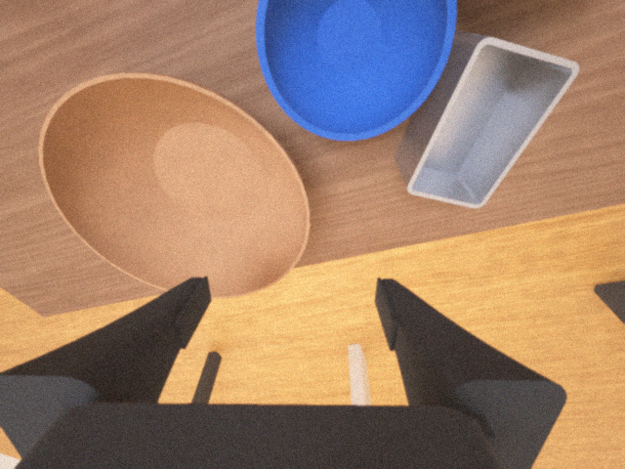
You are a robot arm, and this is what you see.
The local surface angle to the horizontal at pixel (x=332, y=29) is 0°.
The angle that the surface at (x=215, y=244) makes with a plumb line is 46°.
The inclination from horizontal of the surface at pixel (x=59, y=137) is 73°.
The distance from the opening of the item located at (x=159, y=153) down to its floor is 51 millimetres.
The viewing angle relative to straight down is 39°.
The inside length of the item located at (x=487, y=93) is 77 millimetres.
